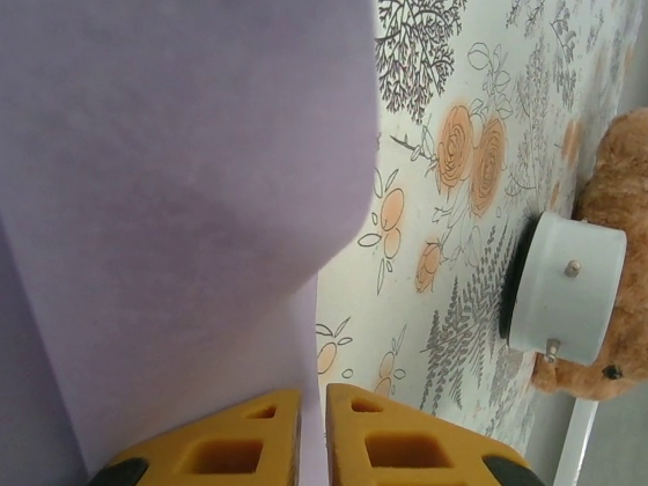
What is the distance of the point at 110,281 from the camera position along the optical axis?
61 mm

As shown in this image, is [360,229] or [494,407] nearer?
[360,229]

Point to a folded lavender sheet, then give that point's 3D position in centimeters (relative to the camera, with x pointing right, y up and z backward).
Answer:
[170,169], at (-2.2, 1.0, -6.3)

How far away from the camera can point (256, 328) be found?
86 mm

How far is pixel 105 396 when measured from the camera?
64 mm

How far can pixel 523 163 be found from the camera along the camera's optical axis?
232 millimetres

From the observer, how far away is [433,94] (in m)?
0.127

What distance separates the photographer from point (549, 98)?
0.245 metres

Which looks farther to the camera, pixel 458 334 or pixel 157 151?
pixel 458 334

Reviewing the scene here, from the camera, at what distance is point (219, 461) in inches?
2.82

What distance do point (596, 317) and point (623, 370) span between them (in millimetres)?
258

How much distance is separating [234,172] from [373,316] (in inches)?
2.72

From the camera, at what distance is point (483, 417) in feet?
0.976

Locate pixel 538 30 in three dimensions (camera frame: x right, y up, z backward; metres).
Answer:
(0.093, 0.092, -0.198)

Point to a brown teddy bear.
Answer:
[633, 251]

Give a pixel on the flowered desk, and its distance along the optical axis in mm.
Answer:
(461, 192), 164 mm

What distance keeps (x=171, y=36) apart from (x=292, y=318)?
58 mm

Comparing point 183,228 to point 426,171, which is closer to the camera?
point 183,228

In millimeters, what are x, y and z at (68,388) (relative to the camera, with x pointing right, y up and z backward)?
(-34, -19, -59)

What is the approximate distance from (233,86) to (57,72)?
0.026 meters
